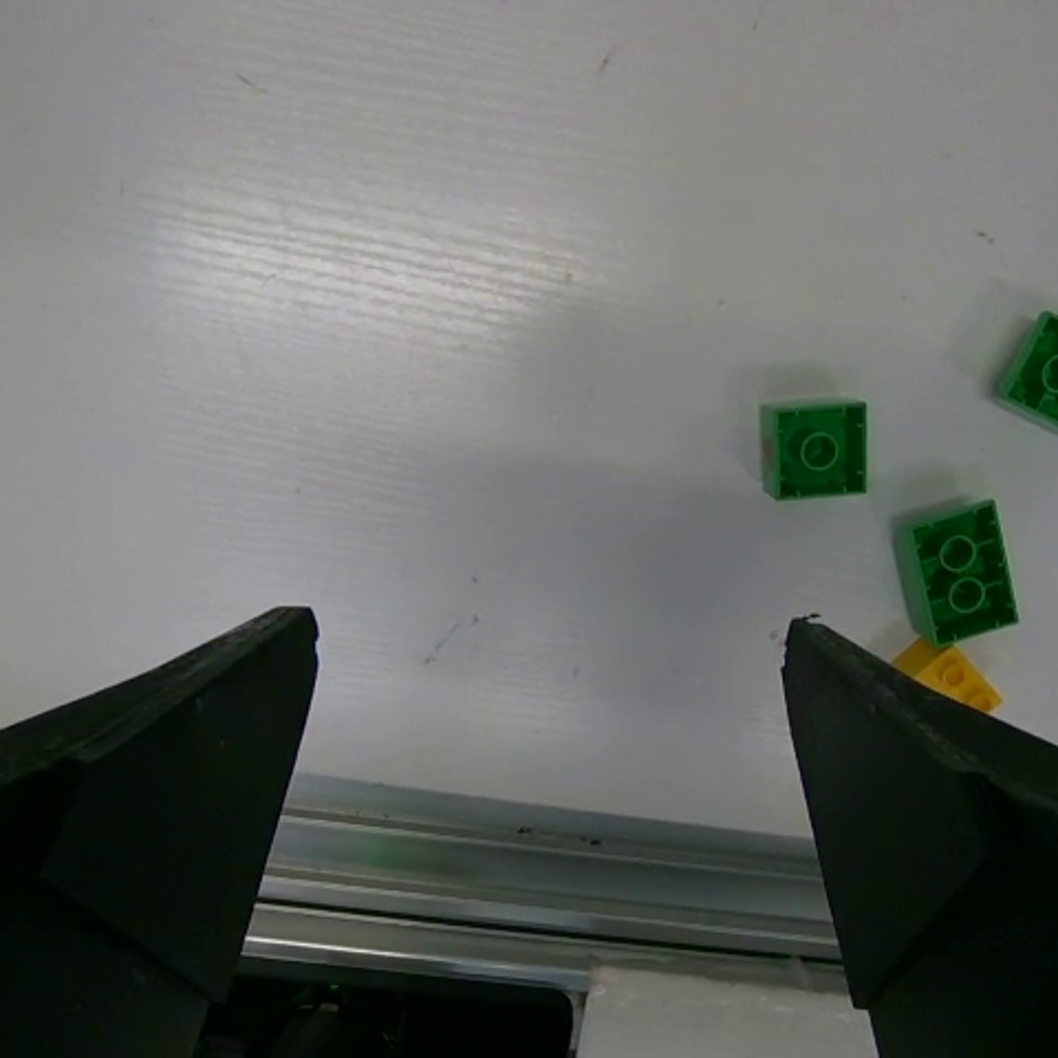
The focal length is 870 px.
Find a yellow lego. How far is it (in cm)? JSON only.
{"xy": [944, 671], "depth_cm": 31.7}
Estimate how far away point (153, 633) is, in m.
0.323
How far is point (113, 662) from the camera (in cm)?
32.5
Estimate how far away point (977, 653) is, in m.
0.337
